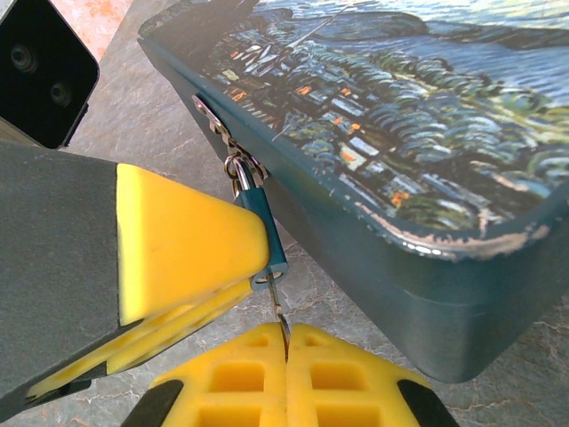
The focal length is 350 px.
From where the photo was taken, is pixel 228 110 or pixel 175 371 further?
pixel 228 110

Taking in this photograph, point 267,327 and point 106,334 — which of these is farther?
point 267,327

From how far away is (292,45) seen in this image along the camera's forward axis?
0.310 feet

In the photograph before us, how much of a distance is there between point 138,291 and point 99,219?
0.018 meters

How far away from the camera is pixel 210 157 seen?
0.282 metres

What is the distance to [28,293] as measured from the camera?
0.068 m

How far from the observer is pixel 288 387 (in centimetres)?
6.2

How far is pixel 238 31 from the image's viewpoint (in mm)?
114

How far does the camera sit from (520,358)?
0.401ft

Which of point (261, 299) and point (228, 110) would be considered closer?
point (228, 110)

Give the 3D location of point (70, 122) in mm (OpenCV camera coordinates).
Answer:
(-86, -35, 137)

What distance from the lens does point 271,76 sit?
8.9cm

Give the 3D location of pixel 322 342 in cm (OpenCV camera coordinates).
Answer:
(0.8, 3.0, 8.0)

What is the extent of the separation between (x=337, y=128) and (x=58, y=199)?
6.1 cm

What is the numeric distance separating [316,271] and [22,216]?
0.136m

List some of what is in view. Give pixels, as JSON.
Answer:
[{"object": "key", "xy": [278, 310]}, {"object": "tin", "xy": [419, 276]}]

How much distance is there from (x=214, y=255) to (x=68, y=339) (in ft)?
0.107

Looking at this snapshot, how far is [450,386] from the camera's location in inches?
5.16
